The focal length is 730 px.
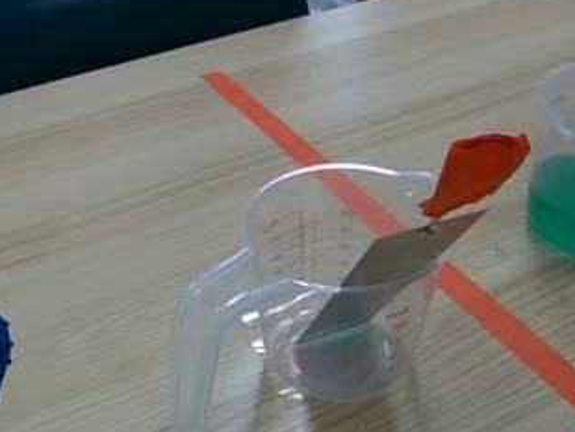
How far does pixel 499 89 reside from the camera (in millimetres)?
614

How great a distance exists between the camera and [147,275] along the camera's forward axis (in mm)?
433

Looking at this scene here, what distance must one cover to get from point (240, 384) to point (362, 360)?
66 mm

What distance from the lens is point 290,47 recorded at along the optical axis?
2.254 ft

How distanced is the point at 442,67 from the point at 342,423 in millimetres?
392

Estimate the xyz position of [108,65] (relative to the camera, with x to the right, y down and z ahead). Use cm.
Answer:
(-17.0, -14.1, 70.0)

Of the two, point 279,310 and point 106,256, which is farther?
point 106,256

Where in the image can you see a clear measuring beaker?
(338, 286)

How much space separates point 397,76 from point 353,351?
14.07 inches

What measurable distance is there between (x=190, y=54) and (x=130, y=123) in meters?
0.126

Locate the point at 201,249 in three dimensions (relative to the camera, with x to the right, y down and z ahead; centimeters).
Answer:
(-5.4, 2.1, 45.3)

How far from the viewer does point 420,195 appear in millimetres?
349

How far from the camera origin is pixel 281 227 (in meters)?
0.366

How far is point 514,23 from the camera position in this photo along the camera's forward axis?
722 mm

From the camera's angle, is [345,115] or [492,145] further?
[345,115]

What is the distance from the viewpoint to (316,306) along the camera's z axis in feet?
1.012

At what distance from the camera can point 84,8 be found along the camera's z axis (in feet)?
2.246

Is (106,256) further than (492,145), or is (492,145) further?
(106,256)
